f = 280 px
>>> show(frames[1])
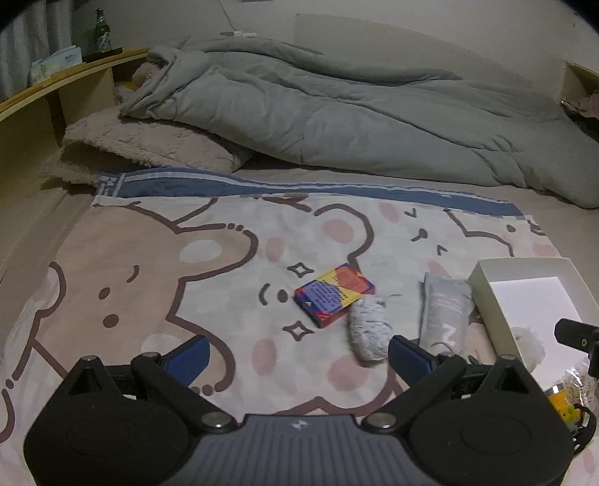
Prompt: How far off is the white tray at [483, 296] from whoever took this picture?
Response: roughly 33 centimetres

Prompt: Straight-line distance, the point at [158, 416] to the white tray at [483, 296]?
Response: roughly 41 centimetres

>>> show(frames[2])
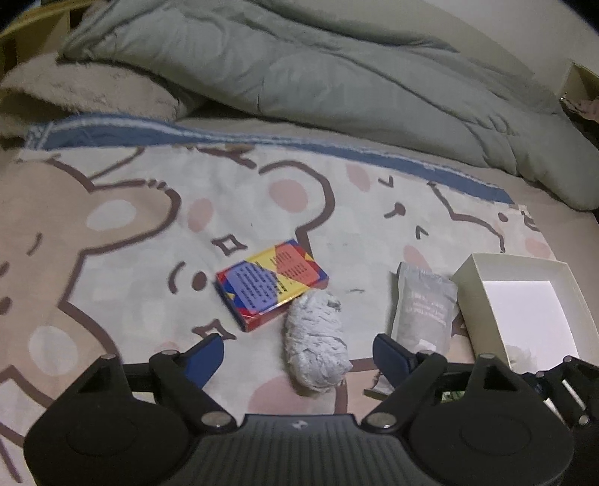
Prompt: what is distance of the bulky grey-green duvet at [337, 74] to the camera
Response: roughly 49 centimetres

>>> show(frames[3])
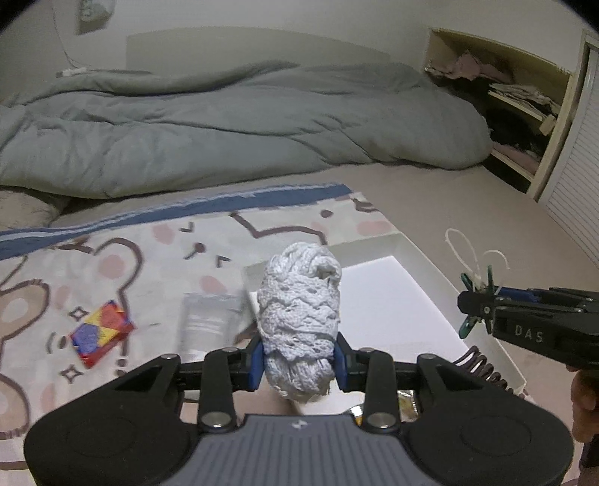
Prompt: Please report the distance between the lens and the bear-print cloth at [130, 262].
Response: roughly 38 centimetres

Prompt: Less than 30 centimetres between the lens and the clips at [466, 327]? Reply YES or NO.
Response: YES

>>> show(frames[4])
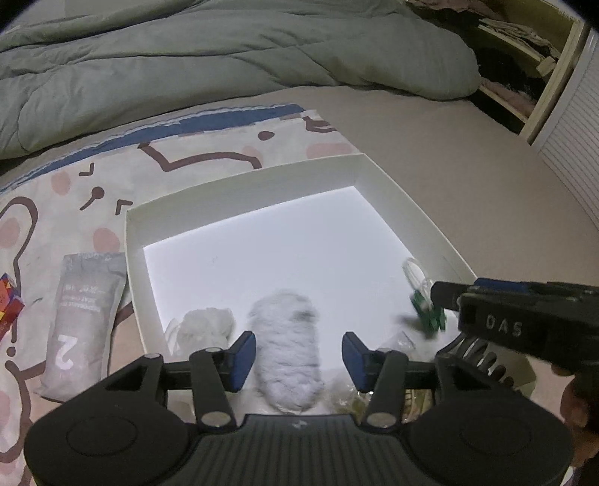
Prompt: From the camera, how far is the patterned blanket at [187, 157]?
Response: roughly 34 centimetres

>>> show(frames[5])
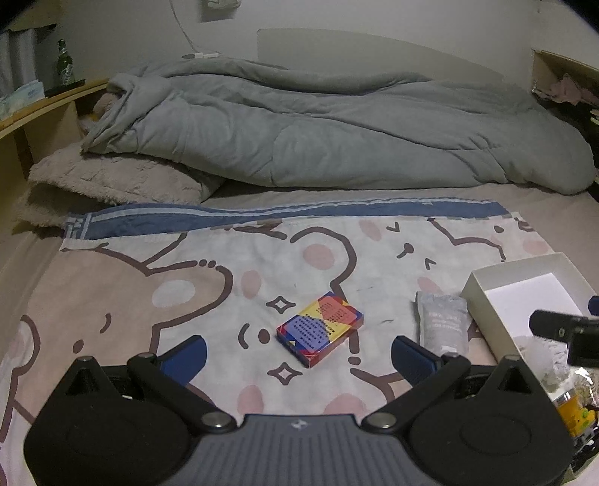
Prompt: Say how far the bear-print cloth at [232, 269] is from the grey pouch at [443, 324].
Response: roughly 30 centimetres

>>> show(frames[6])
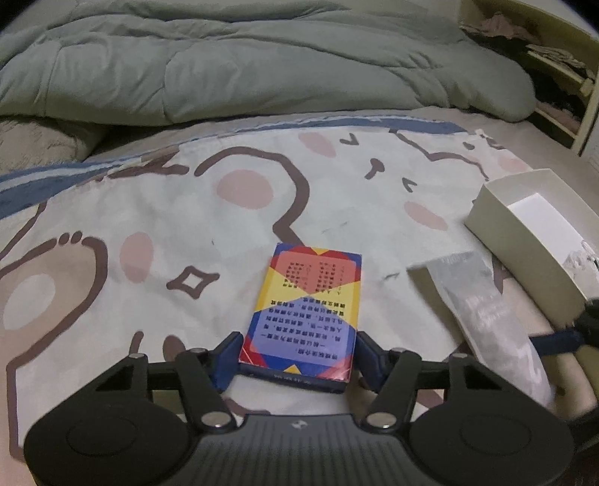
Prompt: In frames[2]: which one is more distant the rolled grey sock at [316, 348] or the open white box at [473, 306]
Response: the open white box

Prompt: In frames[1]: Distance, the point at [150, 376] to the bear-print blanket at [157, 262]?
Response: roughly 36 centimetres

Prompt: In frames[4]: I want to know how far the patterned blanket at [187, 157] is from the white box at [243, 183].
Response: roughly 12 centimetres

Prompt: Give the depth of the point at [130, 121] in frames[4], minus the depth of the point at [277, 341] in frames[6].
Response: 30 centimetres

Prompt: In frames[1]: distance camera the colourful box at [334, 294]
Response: roughly 35 centimetres

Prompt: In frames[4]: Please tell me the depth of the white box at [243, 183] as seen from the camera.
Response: roughly 28 centimetres

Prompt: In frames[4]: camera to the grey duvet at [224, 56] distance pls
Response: roughly 48 centimetres

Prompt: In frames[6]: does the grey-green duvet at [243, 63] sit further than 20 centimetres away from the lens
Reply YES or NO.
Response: YES

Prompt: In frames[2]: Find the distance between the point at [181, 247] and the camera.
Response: roughly 27 centimetres

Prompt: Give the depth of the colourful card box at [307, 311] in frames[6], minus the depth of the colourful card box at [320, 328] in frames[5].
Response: -17 centimetres

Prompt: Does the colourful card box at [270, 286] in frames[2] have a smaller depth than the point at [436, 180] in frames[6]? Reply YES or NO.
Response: YES

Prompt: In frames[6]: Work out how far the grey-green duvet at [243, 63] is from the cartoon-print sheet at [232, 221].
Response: roughly 35 centimetres

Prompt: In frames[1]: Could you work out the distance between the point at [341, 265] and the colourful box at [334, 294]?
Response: roughly 6 centimetres

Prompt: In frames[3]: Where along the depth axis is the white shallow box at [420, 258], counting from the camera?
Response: roughly 42 centimetres

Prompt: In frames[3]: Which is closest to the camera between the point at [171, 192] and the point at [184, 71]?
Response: the point at [171, 192]

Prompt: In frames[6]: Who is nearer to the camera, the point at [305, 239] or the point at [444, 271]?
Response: the point at [444, 271]

